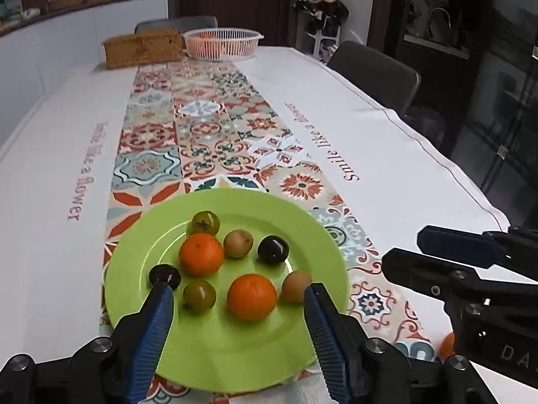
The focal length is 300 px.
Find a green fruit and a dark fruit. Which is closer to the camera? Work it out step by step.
Green fruit: pixel (197, 293), depth ≈ 23.0 cm
Dark fruit: pixel (272, 250), depth ≈ 26.9 cm
Depths: 23.0 < 26.9
Closer to the camera: green fruit
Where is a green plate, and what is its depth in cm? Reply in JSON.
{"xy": [216, 352], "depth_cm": 21.1}
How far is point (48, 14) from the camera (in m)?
1.237
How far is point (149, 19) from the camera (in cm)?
146.7
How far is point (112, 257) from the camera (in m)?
0.260
